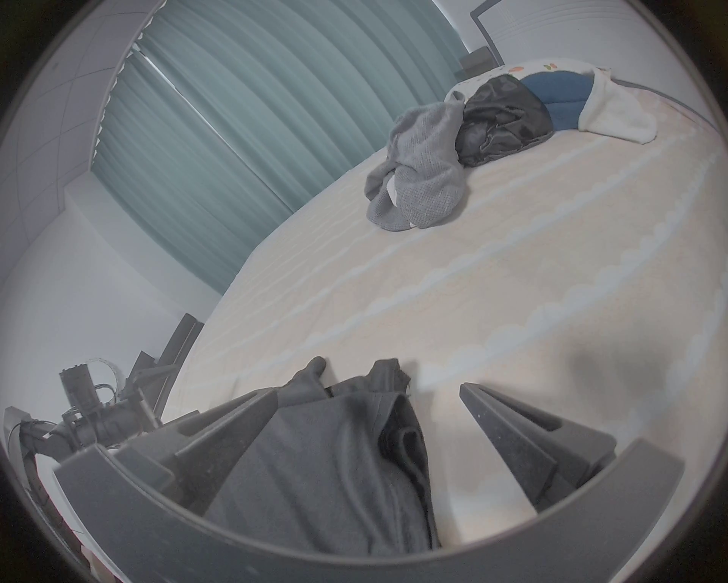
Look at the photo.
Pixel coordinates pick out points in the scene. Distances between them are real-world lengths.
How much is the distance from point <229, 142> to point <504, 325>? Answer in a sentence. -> My estimate is 1814 millimeters.
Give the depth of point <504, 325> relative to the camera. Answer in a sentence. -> I'd say 108 millimeters.
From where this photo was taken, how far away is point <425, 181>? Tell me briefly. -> 192 millimeters, roughly.
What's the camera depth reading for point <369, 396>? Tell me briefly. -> Roughly 112 millimeters from the viewpoint.
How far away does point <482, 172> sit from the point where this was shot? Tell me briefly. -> Looks like 224 millimeters.
